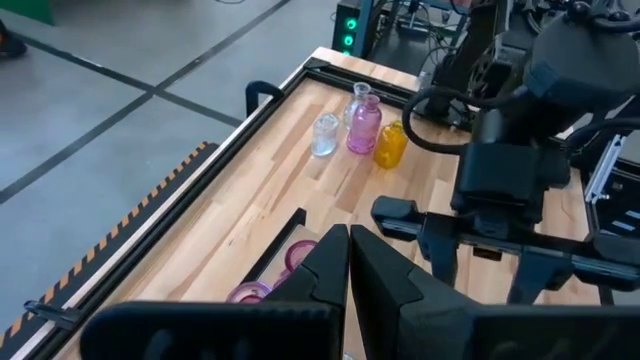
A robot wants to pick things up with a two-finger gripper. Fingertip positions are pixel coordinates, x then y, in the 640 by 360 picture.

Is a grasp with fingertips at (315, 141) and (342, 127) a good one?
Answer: Yes

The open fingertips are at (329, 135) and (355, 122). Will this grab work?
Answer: No

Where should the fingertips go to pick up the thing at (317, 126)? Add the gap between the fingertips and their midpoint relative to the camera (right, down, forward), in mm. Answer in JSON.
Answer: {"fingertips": [[309, 129], [342, 134]], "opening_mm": 70, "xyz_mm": [8, -108, 693]}

